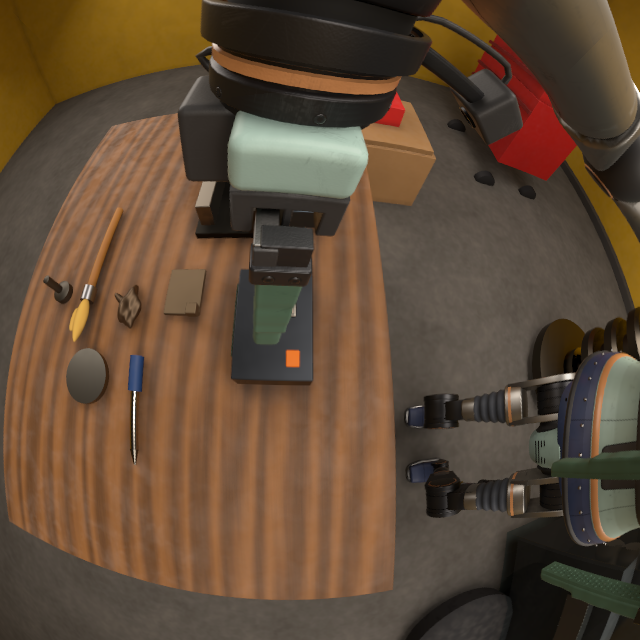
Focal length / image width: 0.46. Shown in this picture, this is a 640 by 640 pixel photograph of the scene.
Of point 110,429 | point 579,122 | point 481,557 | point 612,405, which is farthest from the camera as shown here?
point 481,557

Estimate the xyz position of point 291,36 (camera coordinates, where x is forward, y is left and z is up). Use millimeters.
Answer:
(41, 6, 60)

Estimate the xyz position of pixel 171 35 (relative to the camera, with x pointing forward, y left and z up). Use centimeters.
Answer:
(179.2, 163.1, 312.5)

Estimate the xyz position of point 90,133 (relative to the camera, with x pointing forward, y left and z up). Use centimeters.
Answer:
(173.4, 216.2, 175.7)

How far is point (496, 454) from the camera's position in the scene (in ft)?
3.901

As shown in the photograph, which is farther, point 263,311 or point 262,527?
point 262,527

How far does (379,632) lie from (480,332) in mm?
1686

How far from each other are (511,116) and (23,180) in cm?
348.6

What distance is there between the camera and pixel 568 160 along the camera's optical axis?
228.9cm

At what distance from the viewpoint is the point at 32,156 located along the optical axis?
1.625 meters

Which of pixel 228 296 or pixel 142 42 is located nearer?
pixel 228 296

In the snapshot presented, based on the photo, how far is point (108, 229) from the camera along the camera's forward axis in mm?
502

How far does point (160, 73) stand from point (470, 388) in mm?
4249

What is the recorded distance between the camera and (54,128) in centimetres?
179.1

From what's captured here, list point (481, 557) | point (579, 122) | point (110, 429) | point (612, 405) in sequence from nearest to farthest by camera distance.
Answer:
point (579, 122) < point (612, 405) < point (110, 429) < point (481, 557)

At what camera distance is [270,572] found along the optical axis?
34.6cm

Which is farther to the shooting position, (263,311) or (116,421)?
(116,421)

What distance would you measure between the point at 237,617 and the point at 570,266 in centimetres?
314.4

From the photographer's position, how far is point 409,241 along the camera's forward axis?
5.096 feet

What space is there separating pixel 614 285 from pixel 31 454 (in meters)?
3.773

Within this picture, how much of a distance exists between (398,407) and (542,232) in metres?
1.884

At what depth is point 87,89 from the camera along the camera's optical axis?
2056mm

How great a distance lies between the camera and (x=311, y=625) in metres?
0.820
